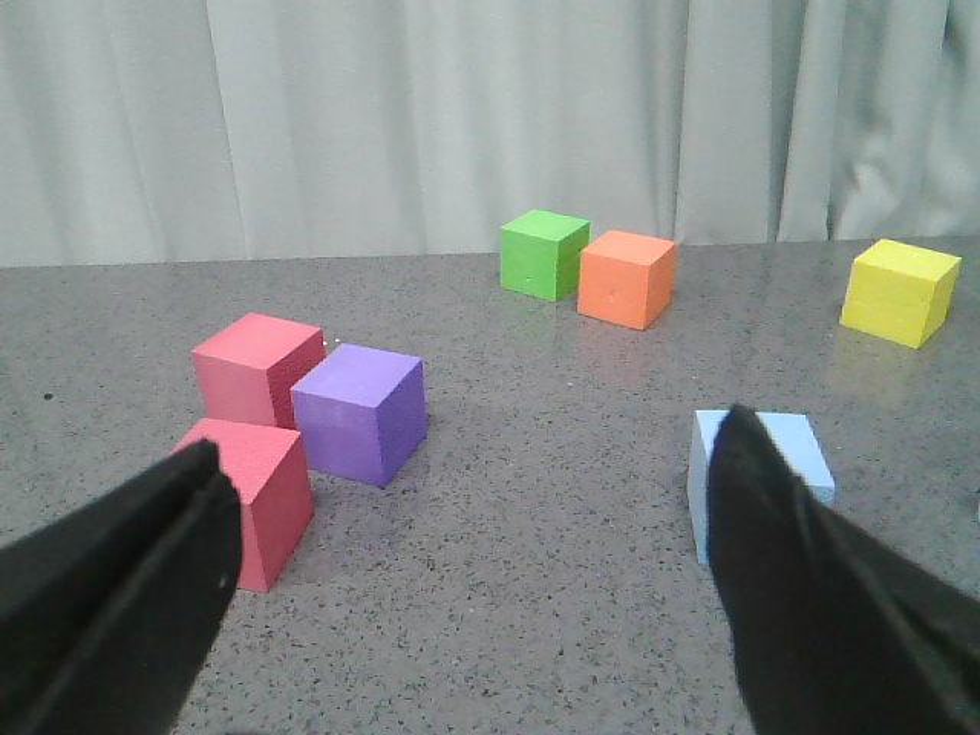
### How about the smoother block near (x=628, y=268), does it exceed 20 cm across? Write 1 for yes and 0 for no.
0

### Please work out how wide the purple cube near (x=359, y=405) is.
Approx. 9 cm.

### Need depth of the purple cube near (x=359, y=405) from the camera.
Approx. 44 cm.

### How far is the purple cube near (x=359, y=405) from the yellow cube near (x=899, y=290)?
Approx. 43 cm.

